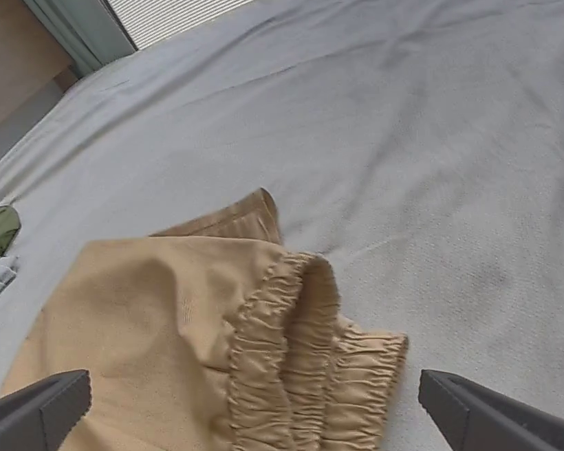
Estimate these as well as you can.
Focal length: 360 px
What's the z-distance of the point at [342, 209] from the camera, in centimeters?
~24.3 centimeters
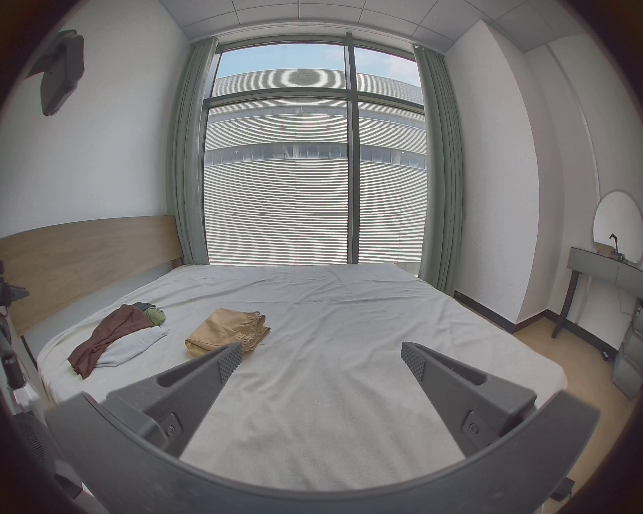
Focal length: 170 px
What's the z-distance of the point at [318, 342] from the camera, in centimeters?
~53.6 centimeters
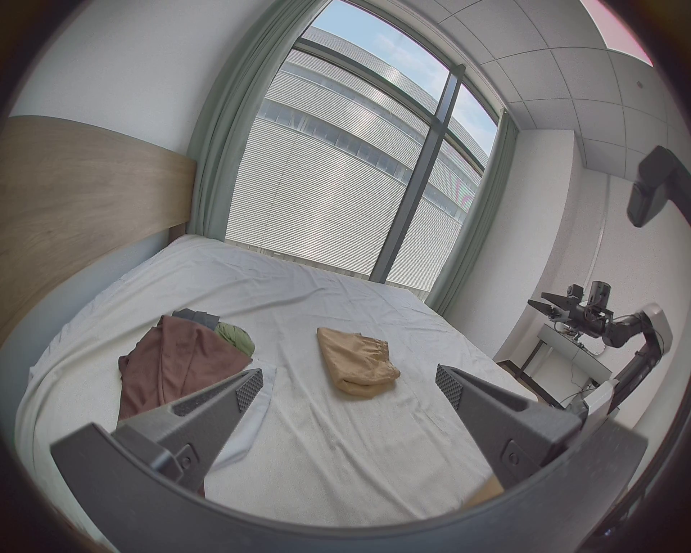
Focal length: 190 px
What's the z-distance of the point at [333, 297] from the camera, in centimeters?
~102.2 centimeters
